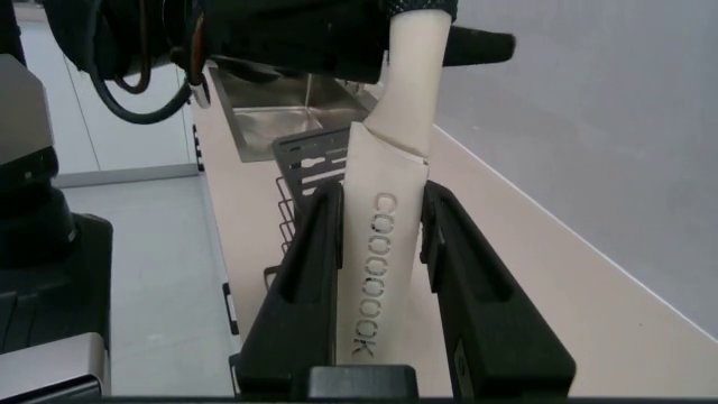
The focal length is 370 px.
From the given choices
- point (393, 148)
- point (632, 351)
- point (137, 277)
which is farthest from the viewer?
point (137, 277)

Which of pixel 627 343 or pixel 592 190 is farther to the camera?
pixel 592 190

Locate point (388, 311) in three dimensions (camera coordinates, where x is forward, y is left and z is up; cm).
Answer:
(13.1, -1.1, -3.9)

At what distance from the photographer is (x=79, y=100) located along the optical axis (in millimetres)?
1394

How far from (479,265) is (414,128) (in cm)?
4.8

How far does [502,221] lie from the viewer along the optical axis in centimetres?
60.3

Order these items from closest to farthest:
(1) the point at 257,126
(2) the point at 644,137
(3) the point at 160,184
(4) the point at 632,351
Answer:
(4) the point at 632,351 < (2) the point at 644,137 < (1) the point at 257,126 < (3) the point at 160,184

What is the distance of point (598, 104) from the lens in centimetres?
60.5

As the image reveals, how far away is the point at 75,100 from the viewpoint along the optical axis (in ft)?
4.55

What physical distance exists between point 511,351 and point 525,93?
2.569 feet

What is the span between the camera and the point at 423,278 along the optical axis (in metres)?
0.50

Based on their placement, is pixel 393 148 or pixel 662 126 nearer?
pixel 393 148

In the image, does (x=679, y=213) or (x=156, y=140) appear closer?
(x=679, y=213)

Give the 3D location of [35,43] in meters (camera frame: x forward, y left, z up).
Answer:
(1.222, 1.074, 0.534)

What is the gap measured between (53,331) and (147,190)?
4.831 ft

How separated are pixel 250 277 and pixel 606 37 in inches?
25.79

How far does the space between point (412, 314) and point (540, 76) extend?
54.0cm

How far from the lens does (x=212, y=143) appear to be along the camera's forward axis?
731 mm

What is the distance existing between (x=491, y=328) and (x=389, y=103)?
0.243 feet

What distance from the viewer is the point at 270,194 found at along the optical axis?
616 mm

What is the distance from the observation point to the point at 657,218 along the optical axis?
54.2 cm

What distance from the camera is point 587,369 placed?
0.41m

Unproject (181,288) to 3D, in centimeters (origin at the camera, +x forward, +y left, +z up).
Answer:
(130.6, 62.5, -30.9)
